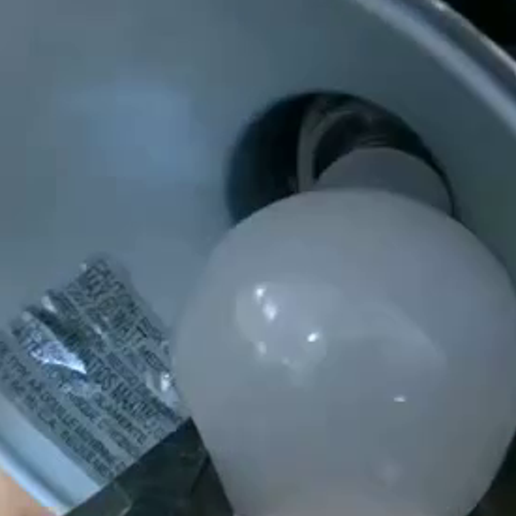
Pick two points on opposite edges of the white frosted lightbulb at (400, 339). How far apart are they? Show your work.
Actual size ≈ 4.7 cm
Opposite edges: (201, 432), (513, 287)
Size in pixels = √((513 - 201)² + (432 - 287)²) = 344 px
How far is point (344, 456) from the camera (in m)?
0.08
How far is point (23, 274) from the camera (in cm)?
14.6
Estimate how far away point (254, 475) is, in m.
0.08
